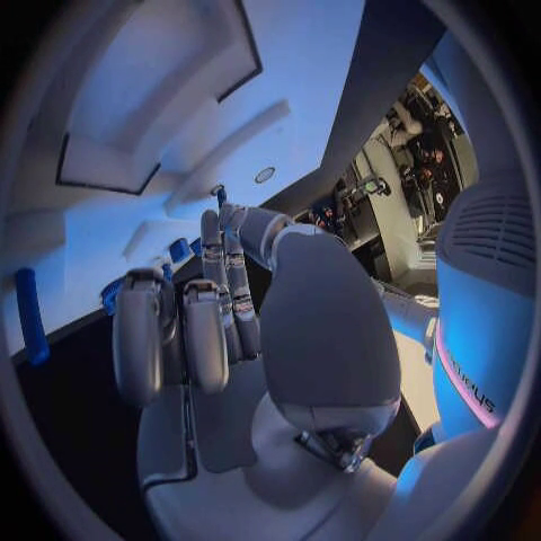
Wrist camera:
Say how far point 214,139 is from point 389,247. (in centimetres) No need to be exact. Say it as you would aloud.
Three hundred eighteen centimetres.
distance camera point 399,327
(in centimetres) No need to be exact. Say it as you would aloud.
Thirty-four centimetres.
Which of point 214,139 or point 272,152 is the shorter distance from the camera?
Point 214,139.
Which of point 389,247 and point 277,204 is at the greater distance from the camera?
Point 389,247.
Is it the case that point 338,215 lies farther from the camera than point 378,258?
No.
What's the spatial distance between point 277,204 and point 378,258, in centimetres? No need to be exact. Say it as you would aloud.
Three hundred four centimetres.
